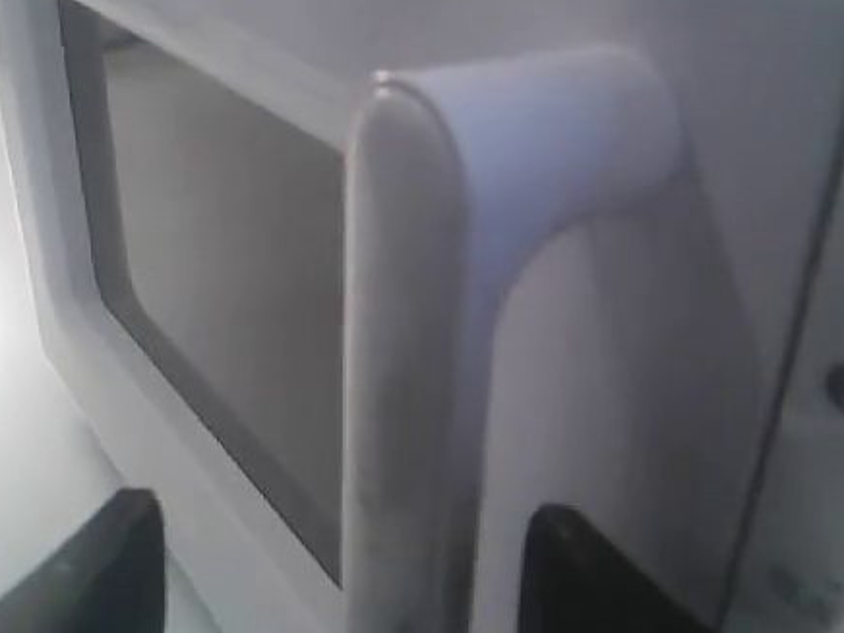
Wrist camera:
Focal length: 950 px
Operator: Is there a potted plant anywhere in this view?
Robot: No, there is no potted plant in view.
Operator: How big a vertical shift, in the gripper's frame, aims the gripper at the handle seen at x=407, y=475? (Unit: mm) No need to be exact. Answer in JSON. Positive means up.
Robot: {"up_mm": 16}
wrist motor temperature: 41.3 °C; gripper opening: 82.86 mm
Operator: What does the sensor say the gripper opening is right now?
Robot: The gripper opening reads 82.86 mm.
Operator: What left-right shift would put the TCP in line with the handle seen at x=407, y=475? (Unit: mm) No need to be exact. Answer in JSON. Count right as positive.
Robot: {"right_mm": 8}
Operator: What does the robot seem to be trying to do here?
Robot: It seems to be reaching for a handle, probably to open or close something.
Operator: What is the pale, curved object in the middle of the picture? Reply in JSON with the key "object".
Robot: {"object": "handle"}
